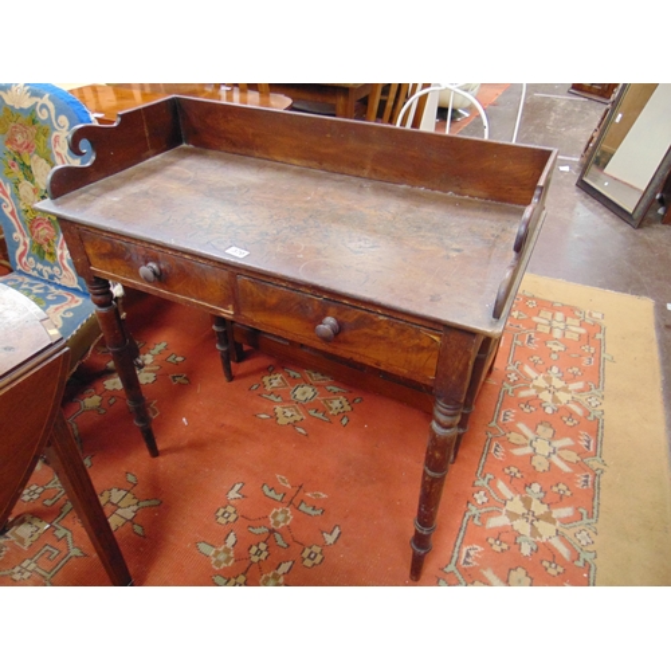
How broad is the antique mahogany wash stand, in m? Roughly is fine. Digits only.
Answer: 1.0
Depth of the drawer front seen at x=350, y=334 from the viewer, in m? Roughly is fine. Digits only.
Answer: 1.2
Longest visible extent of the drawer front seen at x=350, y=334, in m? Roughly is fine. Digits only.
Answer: 0.4
